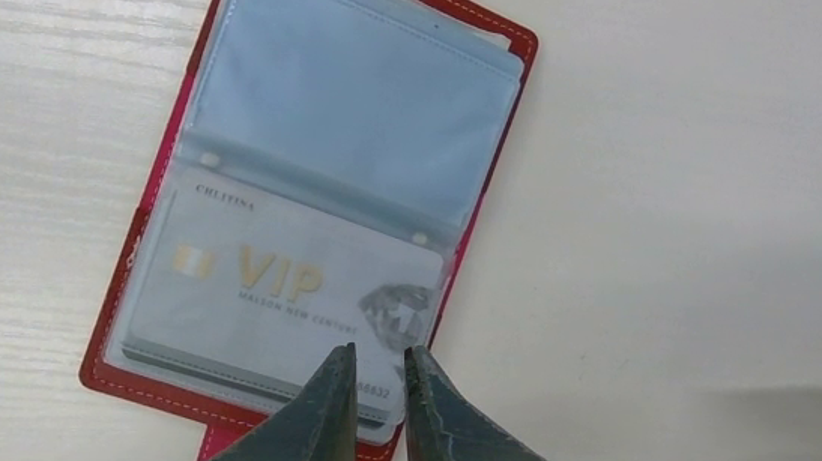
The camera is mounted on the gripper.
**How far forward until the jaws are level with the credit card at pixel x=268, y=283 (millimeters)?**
Approximately 46 mm.

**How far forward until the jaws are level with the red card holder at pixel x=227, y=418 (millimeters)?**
Approximately 15 mm.

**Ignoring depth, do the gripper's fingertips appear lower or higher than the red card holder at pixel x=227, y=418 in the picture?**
The gripper's fingertips are higher in the picture.

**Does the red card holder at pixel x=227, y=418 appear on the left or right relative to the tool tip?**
Left.

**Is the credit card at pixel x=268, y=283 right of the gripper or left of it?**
Easy: left.

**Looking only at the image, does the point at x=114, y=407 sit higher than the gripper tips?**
No.

